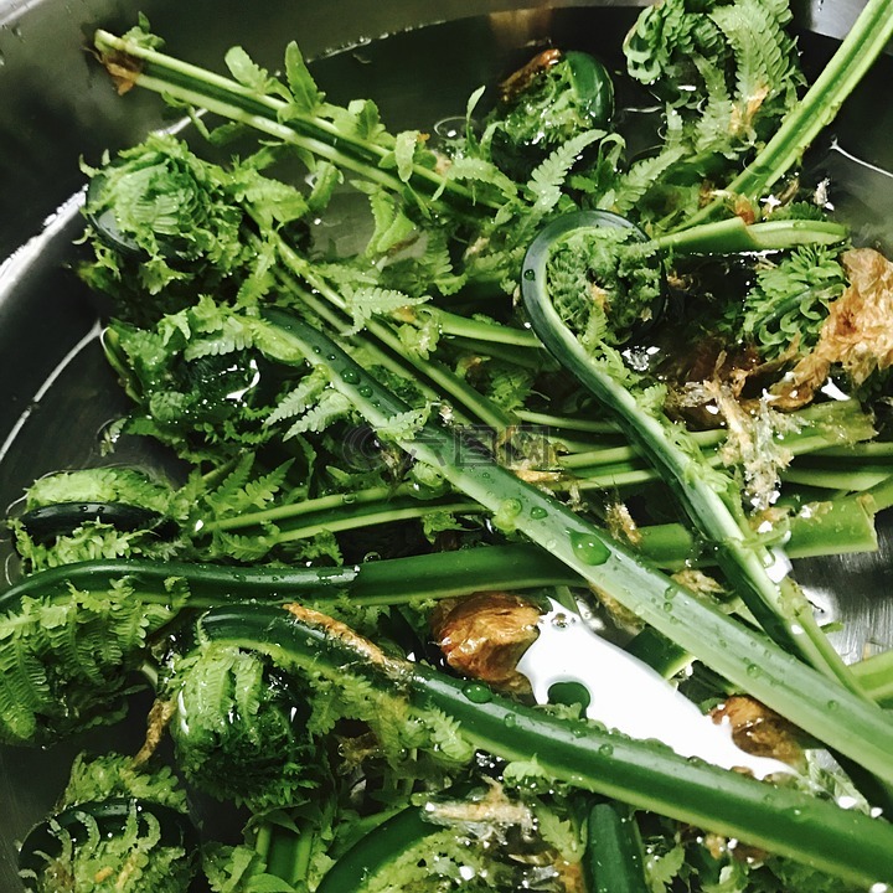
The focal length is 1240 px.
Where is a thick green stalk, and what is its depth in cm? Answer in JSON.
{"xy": [693, 489], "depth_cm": 22.2}
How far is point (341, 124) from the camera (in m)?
0.249
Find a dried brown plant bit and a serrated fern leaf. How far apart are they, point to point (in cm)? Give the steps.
Dried brown plant bit: pixel (486, 636), depth: about 23.4 cm
Serrated fern leaf: pixel (557, 171), depth: about 24.3 cm
Gap in the image plane: about 9.1 cm
Depth gap = 24.3 - 23.4 = 0.9 cm
Distance = sqrt(gap in the image plane^2 + depth gap^2) = sqrt(9.1^2 + 0.9^2) = 9.1 cm
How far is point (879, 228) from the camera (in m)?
0.266
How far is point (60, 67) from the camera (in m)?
0.269
